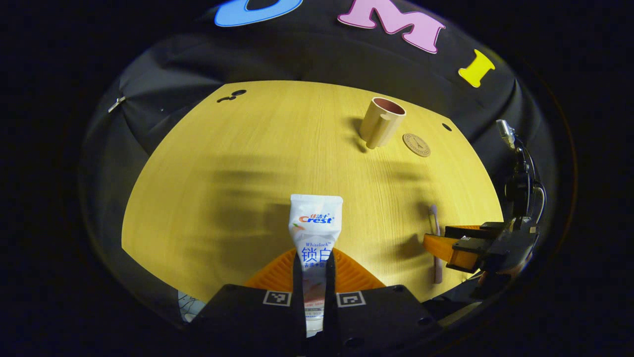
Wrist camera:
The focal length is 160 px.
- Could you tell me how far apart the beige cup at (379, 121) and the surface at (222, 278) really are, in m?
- 0.380 m
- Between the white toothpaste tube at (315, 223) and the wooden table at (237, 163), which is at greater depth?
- the wooden table
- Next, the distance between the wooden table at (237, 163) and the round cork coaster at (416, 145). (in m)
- 0.436 m
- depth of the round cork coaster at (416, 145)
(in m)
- 0.360 m
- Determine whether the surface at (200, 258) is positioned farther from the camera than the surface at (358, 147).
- no
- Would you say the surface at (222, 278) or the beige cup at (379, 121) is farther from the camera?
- the beige cup at (379, 121)
